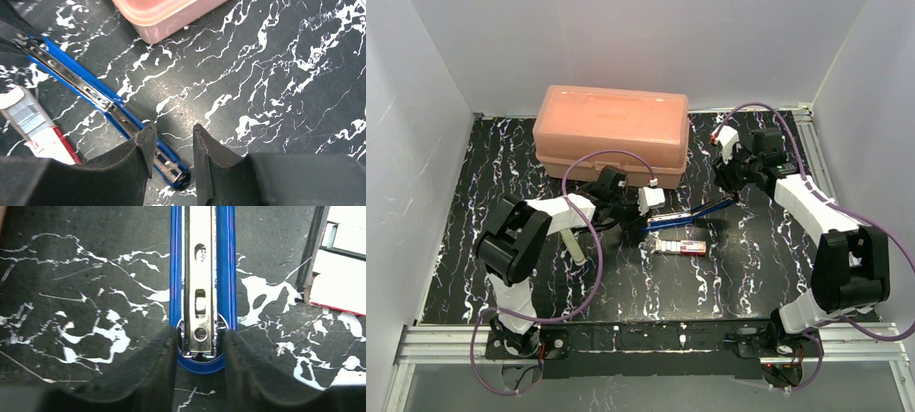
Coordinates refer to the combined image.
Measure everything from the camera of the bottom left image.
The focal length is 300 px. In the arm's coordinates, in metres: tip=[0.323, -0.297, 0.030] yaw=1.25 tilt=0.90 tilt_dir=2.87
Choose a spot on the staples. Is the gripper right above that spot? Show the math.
Staples: pixel (358, 232)
Going straight down, the gripper lands at: (199, 332)
Offset right in the picture ≈ 0.079 m
Offset up in the picture ≈ 0.050 m
Picture right, in the arm's axes = (cos(yaw), sin(yaw)) = (cos(1.25), sin(1.25)) = (0.315, 0.949)
Picture up, in the arm's axes = (-sin(yaw), cos(yaw)) = (-0.949, 0.315)
Move = offset right × picture right + offset up × picture up = 0.079 × (0.315, 0.949) + 0.050 × (-0.949, 0.315) = (-0.023, 0.091) m
Goal = tip + move = (0.323, -0.297) + (-0.023, 0.091) = (0.300, -0.206) m
Length of the move = √((-0.023)² + 0.091²) = 0.094 m
Lined up (within 0.02 m)? 0.094 ≥ 0.02, so no
